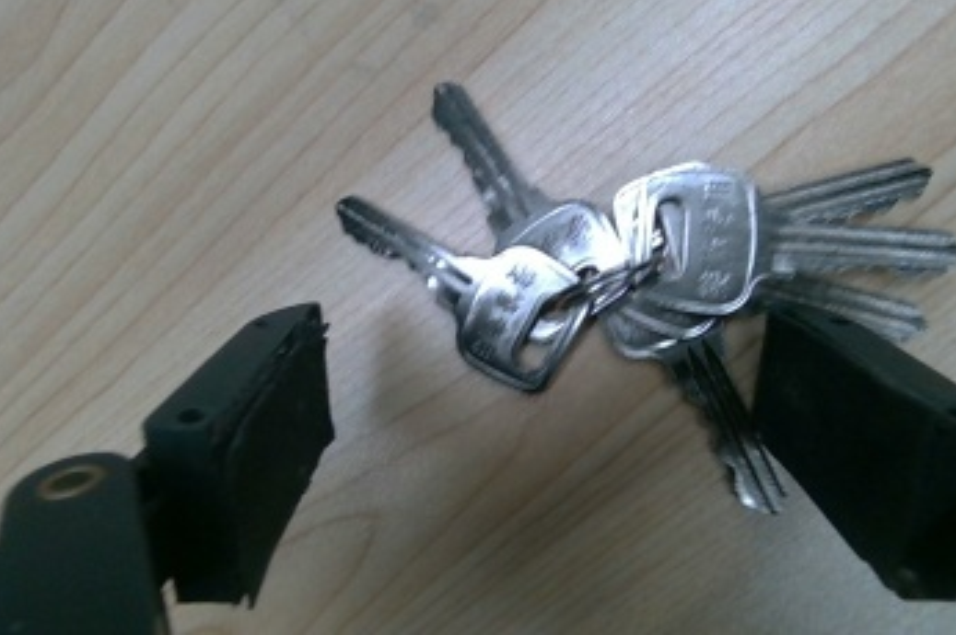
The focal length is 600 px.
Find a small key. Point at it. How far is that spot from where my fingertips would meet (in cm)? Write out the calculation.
Where the fingertips would meet: pixel (535, 338), depth ≈ 11.2 cm
Small key: pixel (498, 291), depth ≈ 10.7 cm
Ahead = object depth − fingertip depth = 10.7 − 11.2 = -0.5 cm
Right of the fingertips ≈ -0.7 cm
Down from the fingertips ≈ -0.9 cm
Straight-line distance = √(ahead² + right² + down²) = √((-0.5)² + (-0.7)² + (-0.9)²) = 1.2 cm
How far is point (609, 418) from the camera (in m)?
0.10
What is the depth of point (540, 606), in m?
0.11
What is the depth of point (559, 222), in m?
0.10
